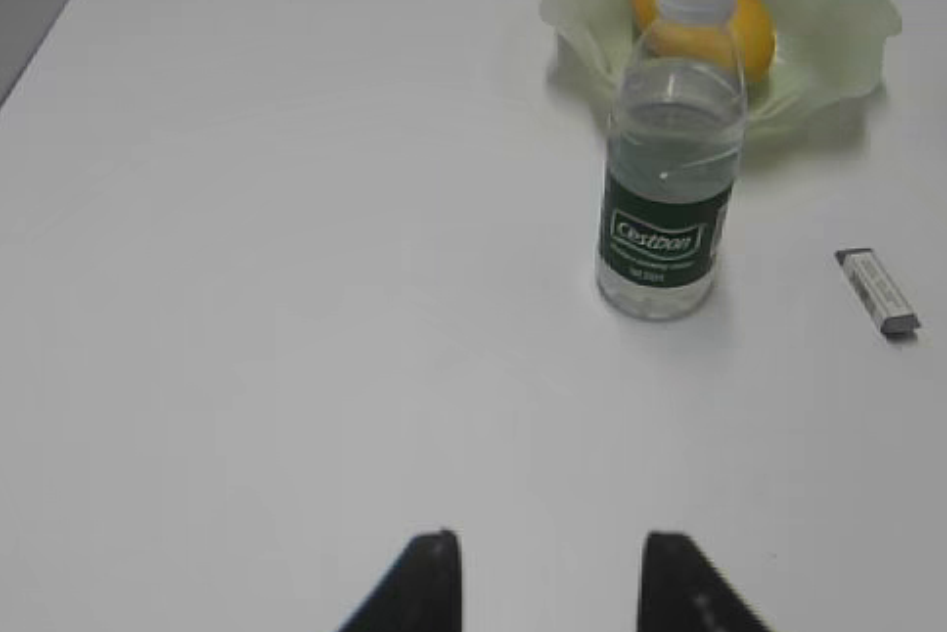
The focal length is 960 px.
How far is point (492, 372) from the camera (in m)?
0.45
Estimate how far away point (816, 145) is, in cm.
57.5
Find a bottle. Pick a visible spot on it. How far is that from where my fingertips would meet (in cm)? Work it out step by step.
Where the fingertips would meet: pixel (548, 631), depth: about 12.0 cm
Bottle: pixel (679, 110), depth: about 39.2 cm
Ahead = object depth - fingertip depth = 39.2 - 12.0 = 27.2 cm
Right of the fingertips: about 6.0 cm
Down from the fingertips: about -13.2 cm
Straight-line distance = sqrt(ahead^2 + right^2 + down^2) = sqrt(27.2^2 + 6.0^2 + (-13.2)^2) = 30.8 cm
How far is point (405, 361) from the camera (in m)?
0.46
